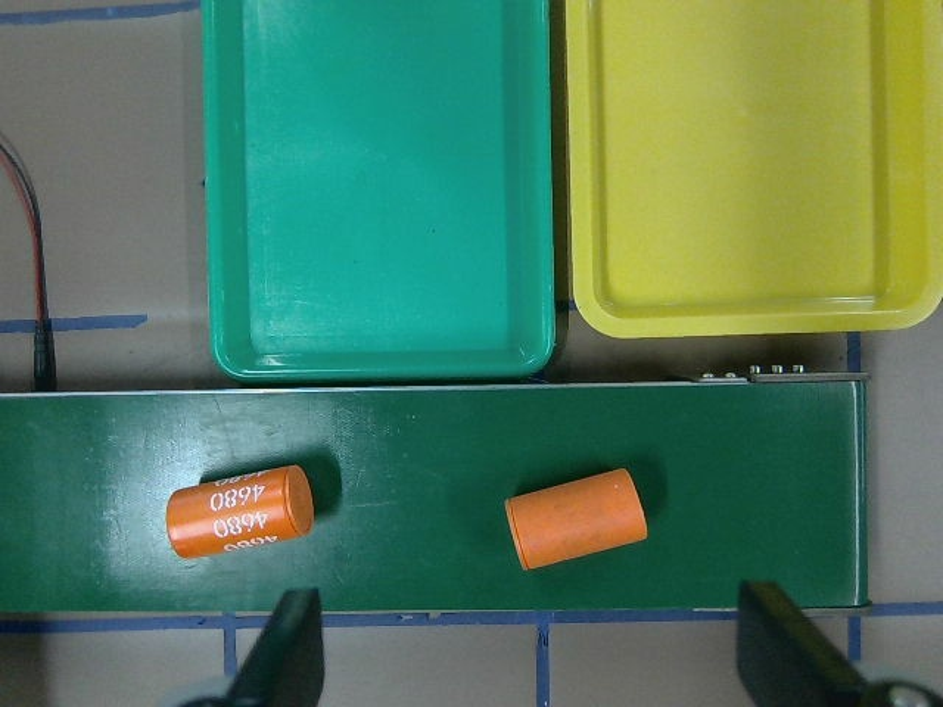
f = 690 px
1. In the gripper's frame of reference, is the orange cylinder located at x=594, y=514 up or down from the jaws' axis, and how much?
Down: 0.073 metres
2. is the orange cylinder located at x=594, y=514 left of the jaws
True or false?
False
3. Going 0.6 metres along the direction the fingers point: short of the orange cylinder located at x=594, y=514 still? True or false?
False
